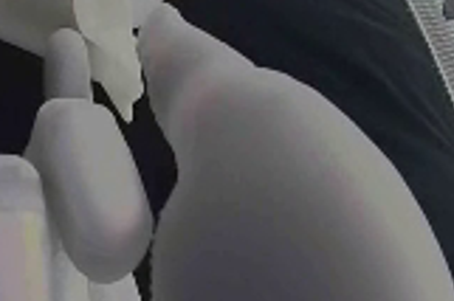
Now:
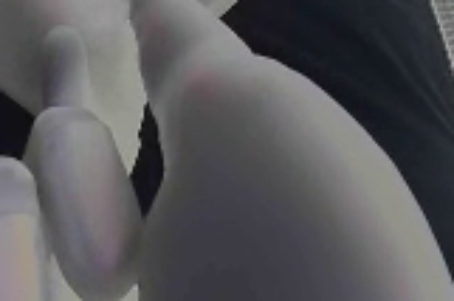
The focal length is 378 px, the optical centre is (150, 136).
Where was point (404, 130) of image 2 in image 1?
[402, 149]
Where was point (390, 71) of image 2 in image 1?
[384, 94]
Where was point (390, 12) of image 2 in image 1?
[380, 39]
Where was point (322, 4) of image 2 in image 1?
[312, 36]
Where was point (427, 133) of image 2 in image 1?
[425, 150]
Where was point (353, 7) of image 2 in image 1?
[343, 37]
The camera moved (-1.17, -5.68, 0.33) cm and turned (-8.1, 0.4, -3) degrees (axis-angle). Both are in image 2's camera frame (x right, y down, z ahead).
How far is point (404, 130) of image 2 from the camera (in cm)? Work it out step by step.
Match in image 1: (402, 149)
Lens distortion: too large to triangulate
Estimated depth ≈ 102.5 cm
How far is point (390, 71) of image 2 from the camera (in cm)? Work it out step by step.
Match in image 1: (384, 94)
Lens distortion: too large to triangulate
Estimated depth ≈ 110.9 cm
